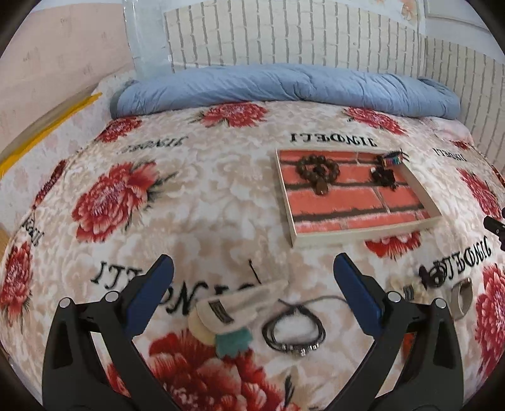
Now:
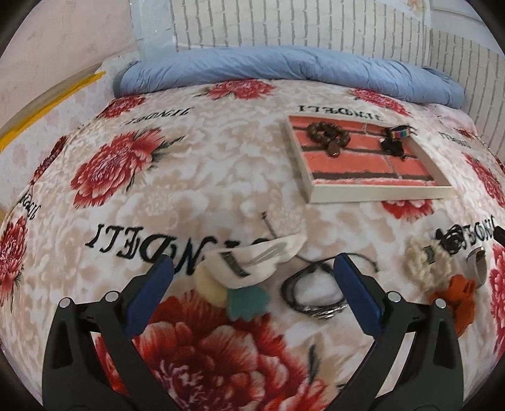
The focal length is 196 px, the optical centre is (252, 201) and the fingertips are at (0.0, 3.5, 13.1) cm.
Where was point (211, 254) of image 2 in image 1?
[202, 303]
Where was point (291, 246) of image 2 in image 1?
[273, 292]
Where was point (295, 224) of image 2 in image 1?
[278, 270]
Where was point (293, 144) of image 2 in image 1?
[281, 184]
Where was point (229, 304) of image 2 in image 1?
[217, 344]
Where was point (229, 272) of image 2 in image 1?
[217, 320]
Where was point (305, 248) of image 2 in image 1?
[286, 292]
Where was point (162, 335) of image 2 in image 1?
[164, 364]
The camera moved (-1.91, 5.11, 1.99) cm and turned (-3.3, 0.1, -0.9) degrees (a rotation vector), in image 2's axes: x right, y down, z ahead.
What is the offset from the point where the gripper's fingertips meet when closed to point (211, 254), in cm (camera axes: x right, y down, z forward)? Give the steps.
In image 1: (202, 303)
Lens distortion: too large to triangulate
Depth ≈ 17.1 cm
Right of the camera ≈ -3.8 cm
Down from the camera ≈ 4.8 cm
Offset = (right, down, depth) - fingertips = (-3.8, 4.8, 17.1) - (0.0, 3.5, 13.1) = (-3.8, 1.3, 4.0) cm
If I closed now, would that point be between the fingertips? no
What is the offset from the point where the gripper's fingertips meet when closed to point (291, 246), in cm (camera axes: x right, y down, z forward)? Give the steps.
In image 1: (273, 292)
Lens distortion: too large to triangulate
Depth ≈ 20.7 cm
Right of the camera ≈ 4.2 cm
Down from the camera ≈ 4.9 cm
Offset = (right, down, depth) - fingertips = (4.2, 4.9, 20.7) - (0.0, 3.5, 13.1) = (4.2, 1.4, 7.6) cm
If I closed now, would that point be between the fingertips? no
